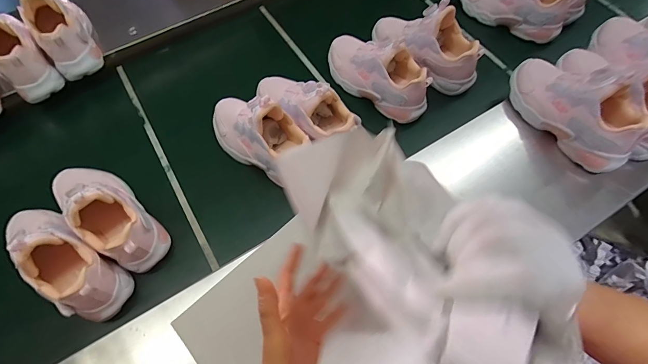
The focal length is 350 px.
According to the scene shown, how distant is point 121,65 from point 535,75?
2.454 ft

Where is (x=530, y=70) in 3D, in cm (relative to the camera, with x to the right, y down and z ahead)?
(34.3, -18.6, 58.9)

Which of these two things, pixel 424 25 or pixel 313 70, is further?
pixel 313 70

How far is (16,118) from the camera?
2.090 ft

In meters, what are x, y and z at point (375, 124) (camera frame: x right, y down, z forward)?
(0.095, -0.106, 0.649)

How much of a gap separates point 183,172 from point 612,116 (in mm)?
676

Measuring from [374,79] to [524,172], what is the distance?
0.29m

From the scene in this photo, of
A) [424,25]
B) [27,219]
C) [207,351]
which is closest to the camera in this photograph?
[207,351]

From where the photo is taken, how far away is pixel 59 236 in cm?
43.9

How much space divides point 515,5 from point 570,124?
29.1 cm

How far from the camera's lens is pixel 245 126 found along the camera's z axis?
1.743ft

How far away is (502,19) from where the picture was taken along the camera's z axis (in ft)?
2.32

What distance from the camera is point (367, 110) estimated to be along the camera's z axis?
2.116 ft

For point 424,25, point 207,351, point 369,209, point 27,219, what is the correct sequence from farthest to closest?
point 424,25 → point 27,219 → point 207,351 → point 369,209

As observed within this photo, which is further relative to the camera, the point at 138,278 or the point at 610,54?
the point at 610,54

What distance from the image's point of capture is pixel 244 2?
2.486 ft

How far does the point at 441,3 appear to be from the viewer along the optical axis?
57.5cm

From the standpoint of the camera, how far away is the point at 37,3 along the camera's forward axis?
1.915 feet

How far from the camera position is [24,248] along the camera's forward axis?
1.319 ft

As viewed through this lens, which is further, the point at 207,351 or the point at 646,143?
the point at 646,143

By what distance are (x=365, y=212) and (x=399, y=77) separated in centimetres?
42.4

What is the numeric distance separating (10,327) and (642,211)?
1.40m

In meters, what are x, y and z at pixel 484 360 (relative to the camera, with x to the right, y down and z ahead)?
(0.071, 0.079, 0.155)
